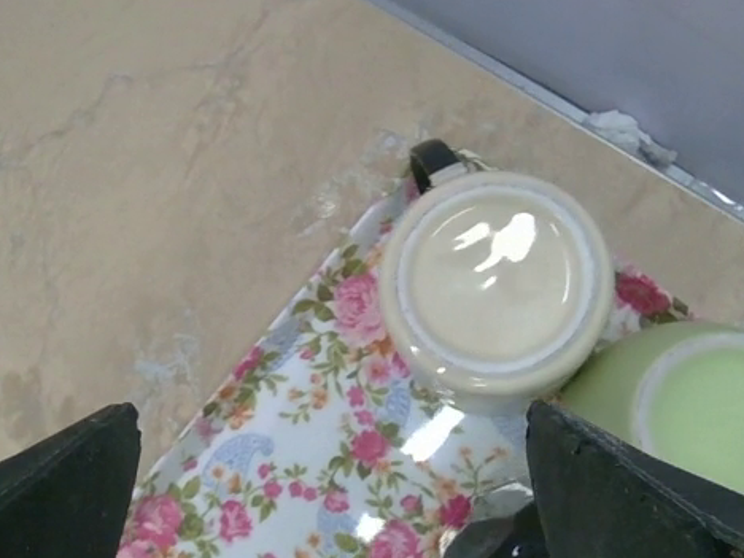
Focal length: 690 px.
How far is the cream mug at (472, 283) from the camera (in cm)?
23.8
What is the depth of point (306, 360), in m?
0.340
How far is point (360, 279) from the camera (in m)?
0.339
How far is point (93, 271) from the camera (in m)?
0.375
